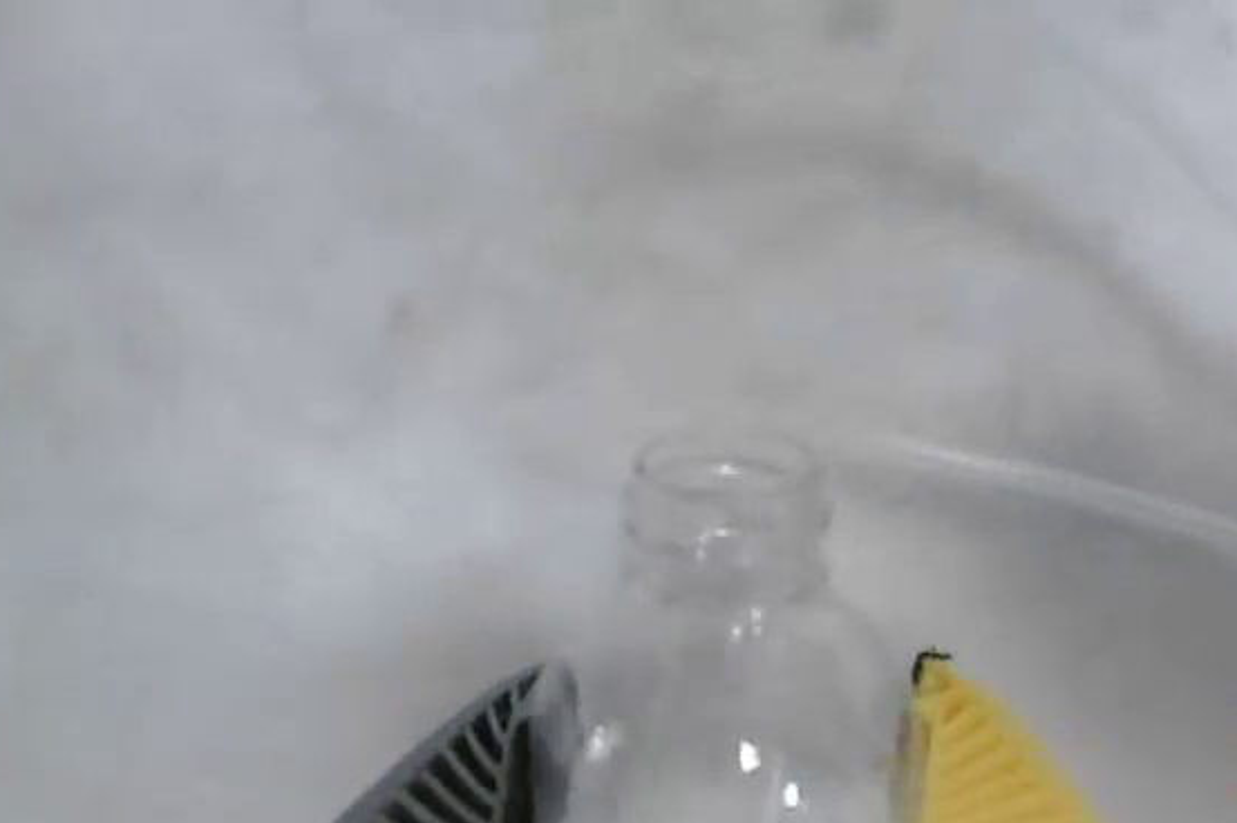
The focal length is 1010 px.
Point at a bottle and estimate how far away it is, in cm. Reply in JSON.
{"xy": [746, 631], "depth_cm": 13.5}
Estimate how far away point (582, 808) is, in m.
0.135
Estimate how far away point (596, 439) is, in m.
0.118
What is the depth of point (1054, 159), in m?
0.105
